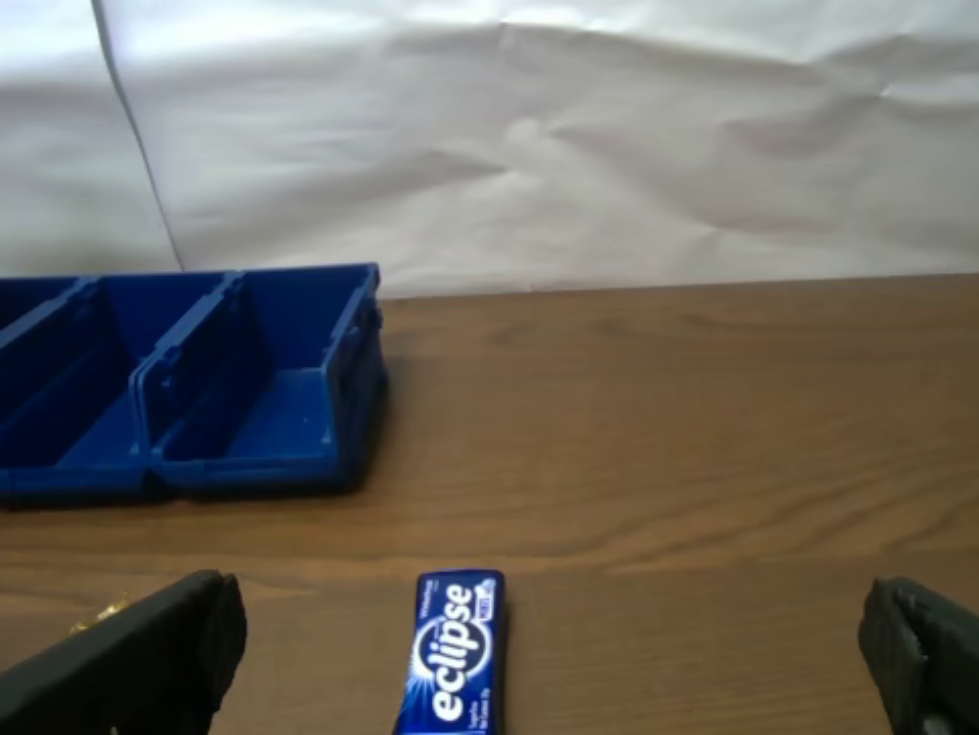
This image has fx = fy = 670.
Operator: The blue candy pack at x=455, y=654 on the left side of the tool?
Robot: Yes.
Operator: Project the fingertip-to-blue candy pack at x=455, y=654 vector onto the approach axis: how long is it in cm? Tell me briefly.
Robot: 10.4 cm.
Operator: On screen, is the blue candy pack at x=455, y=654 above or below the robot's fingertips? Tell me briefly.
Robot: The blue candy pack at x=455, y=654 appears below the robot's fingertips in the picture.
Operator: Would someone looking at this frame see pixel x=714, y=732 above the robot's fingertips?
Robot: No.
